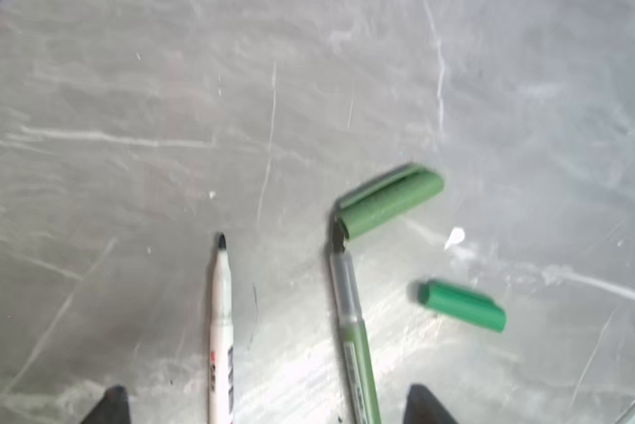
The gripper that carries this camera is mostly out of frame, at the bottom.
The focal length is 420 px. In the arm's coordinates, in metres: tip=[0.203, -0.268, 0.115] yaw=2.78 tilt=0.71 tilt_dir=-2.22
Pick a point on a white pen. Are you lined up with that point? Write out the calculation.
White pen: at (222, 388)
Going straight down, the gripper lands at: (222, 342)
Offset right in the picture ≈ 0.000 m
Offset up in the picture ≈ -0.017 m
Picture right, in the arm's axes = (cos(yaw), sin(yaw)) = (cos(2.78), sin(2.78)) = (-0.935, 0.354)
Picture up, in the arm's axes = (-sin(yaw), cos(yaw)) = (-0.354, -0.935)
Move = offset right × picture right + offset up × picture up = 0.000 × (-0.935, 0.354) + (-0.017) × (-0.354, -0.935) = (0.006, 0.016) m
New position = tip + move = (0.203, -0.268) + (0.006, 0.016) = (0.209, -0.252) m
Distance to move = √(0.006² + 0.016²) = 0.017 m
Lined up (within 0.02 m)? 0.017 < 0.02, so yes
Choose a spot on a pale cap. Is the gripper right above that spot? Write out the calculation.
Pale cap: at (389, 199)
Going straight down, the gripper lands at: (222, 342)
Offset right in the picture ≈ 0.079 m
Offset up in the picture ≈ 0.059 m
Picture right, in the arm's axes = (cos(yaw), sin(yaw)) = (cos(2.78), sin(2.78)) = (-0.935, 0.354)
Picture up, in the arm's axes = (-sin(yaw), cos(yaw)) = (-0.354, -0.935)
Move = offset right × picture right + offset up × picture up = 0.079 × (-0.935, 0.354) + 0.059 × (-0.354, -0.935) = (-0.095, -0.027) m
New position = tip + move = (0.203, -0.268) + (-0.095, -0.027) = (0.108, -0.295) m
Distance to move = √((-0.095)² + (-0.027)²) = 0.099 m
Lined up (within 0.02 m)? 0.099 ≥ 0.02, so no
